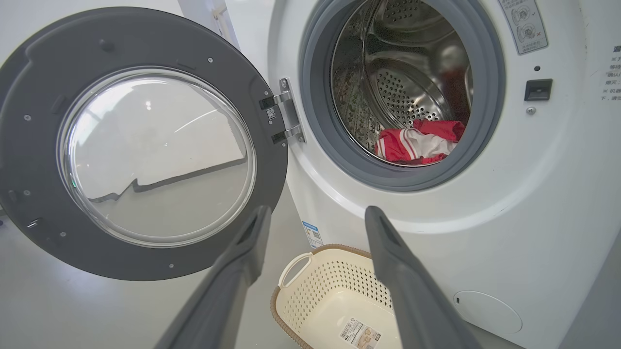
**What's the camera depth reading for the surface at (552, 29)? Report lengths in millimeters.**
194 millimeters

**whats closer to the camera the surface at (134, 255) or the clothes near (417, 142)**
The surface at (134, 255)

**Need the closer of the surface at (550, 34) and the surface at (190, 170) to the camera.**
The surface at (550, 34)

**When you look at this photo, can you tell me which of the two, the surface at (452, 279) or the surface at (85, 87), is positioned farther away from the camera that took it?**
The surface at (452, 279)

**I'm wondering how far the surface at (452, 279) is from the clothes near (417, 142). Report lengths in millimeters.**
252 millimeters

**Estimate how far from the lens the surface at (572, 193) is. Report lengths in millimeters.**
228 millimeters

